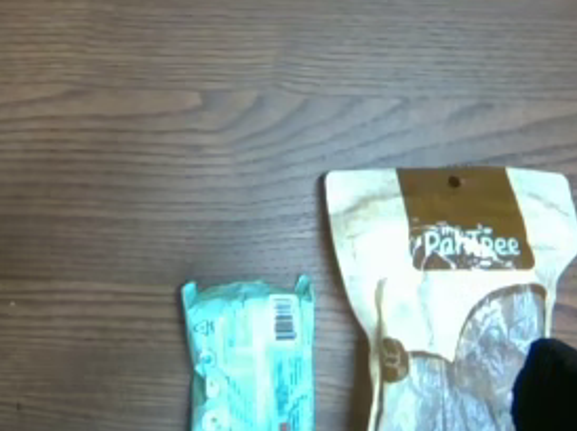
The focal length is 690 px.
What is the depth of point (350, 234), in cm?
39.8
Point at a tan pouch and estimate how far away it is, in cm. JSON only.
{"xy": [460, 238], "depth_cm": 39.0}
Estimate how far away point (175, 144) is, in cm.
43.6
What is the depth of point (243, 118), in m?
0.44
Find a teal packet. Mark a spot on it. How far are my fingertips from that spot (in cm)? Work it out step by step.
Where the fingertips would meet: pixel (181, 368), depth ≈ 9.5 cm
Teal packet: pixel (249, 320), depth ≈ 39.5 cm
Ahead = object depth - fingertip depth = 39.5 - 9.5 = 30.0 cm
Right of the fingertips ≈ 3.6 cm
Down from the fingertips ≈ 7.8 cm
Straight-line distance = √(ahead² + right² + down²) = √(30.0² + 3.6² + 7.8²) = 31.2 cm
